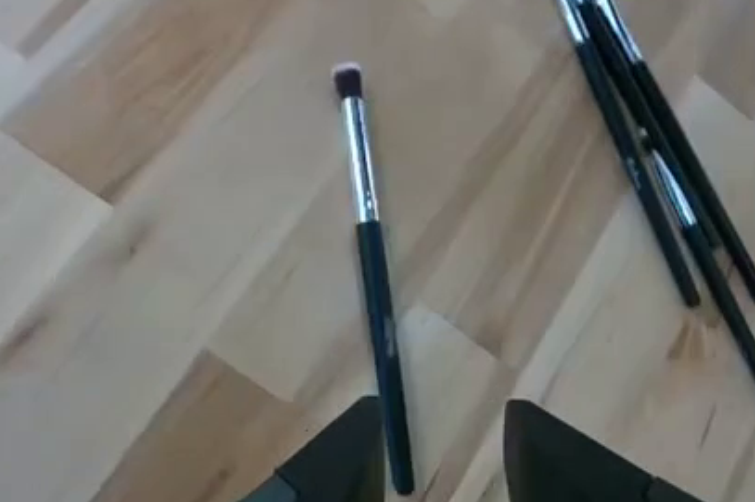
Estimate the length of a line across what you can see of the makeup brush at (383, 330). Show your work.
Physical size ≈ 13.8 cm
Opposite edges: (345, 63), (407, 492)
Size in pixels = sqrt((407 - 345)^2 + (492 - 63)^2) = 433 px
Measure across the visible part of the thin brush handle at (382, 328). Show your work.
Physical size ≈ 8.5 cm
Opposite edges: (368, 221), (404, 492)
Size in pixels = sqrt((404 - 368)^2 + (492 - 221)^2) = 273 px
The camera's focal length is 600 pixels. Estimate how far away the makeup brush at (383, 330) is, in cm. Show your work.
Distance = focal length * physical size / size in pixels = 600 * 13.8 / 433 = 19.1 cm
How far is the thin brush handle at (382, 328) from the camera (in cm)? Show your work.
Distance = focal length * physical size / size in pixels = 600 * 8.5 / 273 = 18.7 cm
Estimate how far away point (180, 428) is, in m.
0.17
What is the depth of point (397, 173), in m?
0.20
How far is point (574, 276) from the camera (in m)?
0.21
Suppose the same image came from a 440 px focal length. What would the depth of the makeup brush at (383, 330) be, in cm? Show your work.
Distance = focal length * physical size / size in pixels = 440 * 13.8 / 433 = 14.0 cm
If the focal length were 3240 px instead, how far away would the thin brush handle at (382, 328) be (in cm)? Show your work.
Distance = focal length * physical size / size in pixels = 3240 * 8.5 / 273 = 100.9 cm
